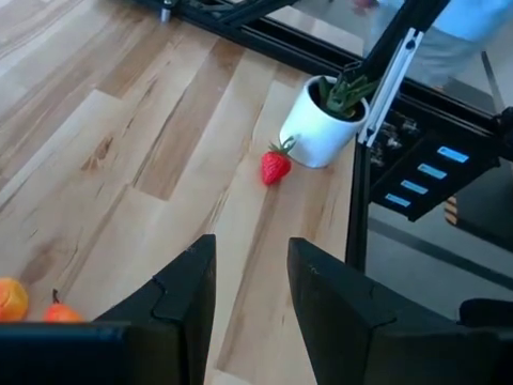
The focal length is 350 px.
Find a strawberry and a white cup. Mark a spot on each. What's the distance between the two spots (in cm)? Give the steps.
Strawberry: pixel (276, 166), depth ≈ 36.2 cm
White cup: pixel (322, 126), depth ≈ 35.8 cm
Difference across the image ≈ 6.2 cm
Depth difference = 36.2 − 35.8 = 0.4 cm
Straight-line distance = √(difference across the image² + depth difference²) = √(6.2² + 0.4²) = 6.2 cm
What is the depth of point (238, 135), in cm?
40.5
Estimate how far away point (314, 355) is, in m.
0.084
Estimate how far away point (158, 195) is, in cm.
33.2
